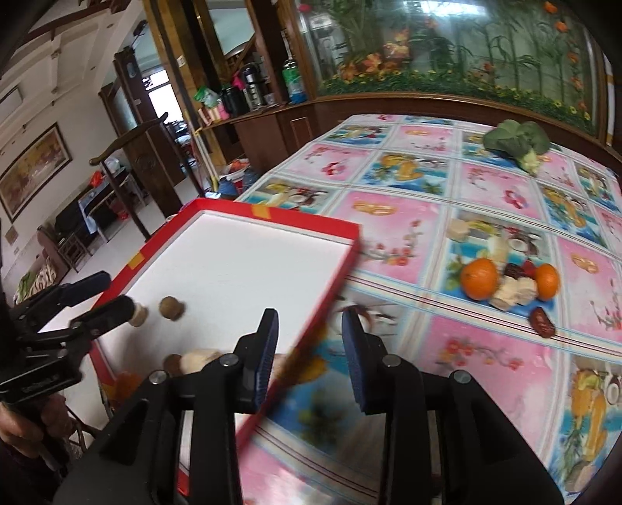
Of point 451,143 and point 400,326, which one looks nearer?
point 400,326

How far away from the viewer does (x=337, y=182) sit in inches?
13.37

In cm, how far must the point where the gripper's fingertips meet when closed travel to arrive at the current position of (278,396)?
7.0

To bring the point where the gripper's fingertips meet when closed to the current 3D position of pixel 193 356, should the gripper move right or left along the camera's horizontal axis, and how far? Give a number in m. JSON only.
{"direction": "left", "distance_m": 0.084}

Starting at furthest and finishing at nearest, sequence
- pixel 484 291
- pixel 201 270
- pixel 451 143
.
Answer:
pixel 451 143
pixel 201 270
pixel 484 291

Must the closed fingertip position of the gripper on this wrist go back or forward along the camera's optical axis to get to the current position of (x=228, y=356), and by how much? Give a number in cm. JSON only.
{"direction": "back", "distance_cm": 5.2}

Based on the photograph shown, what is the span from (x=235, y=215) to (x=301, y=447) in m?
0.273

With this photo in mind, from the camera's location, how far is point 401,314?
0.567ft

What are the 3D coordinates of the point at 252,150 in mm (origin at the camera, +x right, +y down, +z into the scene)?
(-407, -771, 1591)

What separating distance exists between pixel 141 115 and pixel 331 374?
3806 millimetres

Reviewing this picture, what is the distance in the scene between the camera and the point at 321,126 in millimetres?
1348

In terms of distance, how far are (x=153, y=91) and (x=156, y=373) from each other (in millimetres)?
5756

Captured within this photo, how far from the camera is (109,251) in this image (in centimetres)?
224.2

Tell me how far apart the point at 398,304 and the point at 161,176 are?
3.750 feet

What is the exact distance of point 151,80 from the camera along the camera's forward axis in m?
3.230

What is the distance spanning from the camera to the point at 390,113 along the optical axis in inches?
41.28

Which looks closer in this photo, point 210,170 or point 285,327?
point 285,327

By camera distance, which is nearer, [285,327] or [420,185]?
[285,327]

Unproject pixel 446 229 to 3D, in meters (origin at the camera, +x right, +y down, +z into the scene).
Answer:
(0.146, -0.028, 0.222)

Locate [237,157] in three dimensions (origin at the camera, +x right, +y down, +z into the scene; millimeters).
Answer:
(-650, -902, 1996)

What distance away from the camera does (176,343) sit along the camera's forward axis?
187mm

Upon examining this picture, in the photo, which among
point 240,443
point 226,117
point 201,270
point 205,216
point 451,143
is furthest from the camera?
point 226,117

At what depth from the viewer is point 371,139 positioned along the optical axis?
17.34 inches

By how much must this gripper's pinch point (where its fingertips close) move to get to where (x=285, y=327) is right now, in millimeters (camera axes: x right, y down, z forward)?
(-19, 20, 55)

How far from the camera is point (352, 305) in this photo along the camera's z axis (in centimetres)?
19.1

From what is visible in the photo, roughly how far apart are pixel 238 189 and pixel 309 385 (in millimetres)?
1729

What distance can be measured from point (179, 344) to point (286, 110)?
143.7cm
